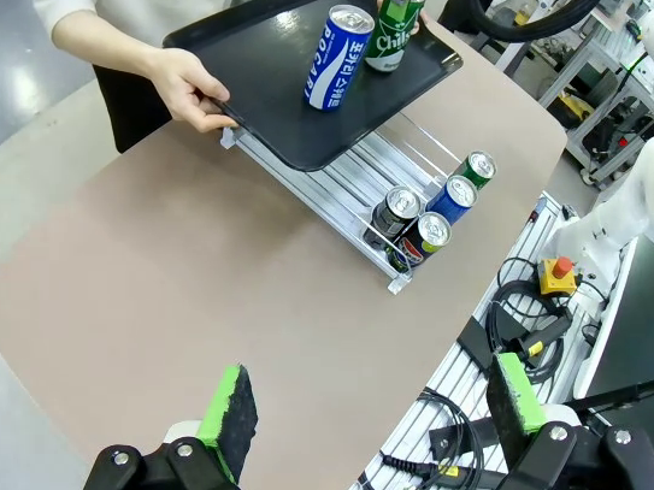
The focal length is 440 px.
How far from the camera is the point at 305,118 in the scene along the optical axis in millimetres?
555

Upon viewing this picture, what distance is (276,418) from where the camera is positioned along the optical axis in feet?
1.808

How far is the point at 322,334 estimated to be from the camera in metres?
0.616

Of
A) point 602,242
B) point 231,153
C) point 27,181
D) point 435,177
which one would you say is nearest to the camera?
point 231,153

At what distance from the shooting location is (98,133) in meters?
1.630

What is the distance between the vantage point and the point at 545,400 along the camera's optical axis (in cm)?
81.6

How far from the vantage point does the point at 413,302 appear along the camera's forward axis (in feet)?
2.211

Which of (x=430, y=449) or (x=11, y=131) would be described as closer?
(x=430, y=449)

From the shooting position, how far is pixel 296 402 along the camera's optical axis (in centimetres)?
56.7

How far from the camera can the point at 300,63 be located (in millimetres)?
601

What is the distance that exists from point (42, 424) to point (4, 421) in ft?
0.516

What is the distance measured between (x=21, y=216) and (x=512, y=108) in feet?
5.596

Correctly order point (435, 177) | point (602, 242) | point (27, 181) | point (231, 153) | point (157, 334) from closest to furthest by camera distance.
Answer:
point (157, 334) → point (231, 153) → point (435, 177) → point (602, 242) → point (27, 181)

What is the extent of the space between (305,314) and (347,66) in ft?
1.127

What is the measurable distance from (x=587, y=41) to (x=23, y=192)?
2.724 meters

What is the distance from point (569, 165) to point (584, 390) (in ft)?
6.421

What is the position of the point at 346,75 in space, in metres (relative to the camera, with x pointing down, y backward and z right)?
(-0.210, -0.512, 0.023)

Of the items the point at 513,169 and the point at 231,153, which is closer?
the point at 231,153

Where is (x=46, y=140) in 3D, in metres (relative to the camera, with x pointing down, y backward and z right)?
(-0.445, -1.555, -1.195)

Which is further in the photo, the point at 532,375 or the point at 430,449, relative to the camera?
the point at 532,375

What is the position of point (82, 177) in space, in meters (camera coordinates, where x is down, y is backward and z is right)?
(-0.267, -1.535, -0.971)

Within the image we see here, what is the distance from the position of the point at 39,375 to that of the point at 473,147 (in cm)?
87.6

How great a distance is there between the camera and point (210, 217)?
0.646 m
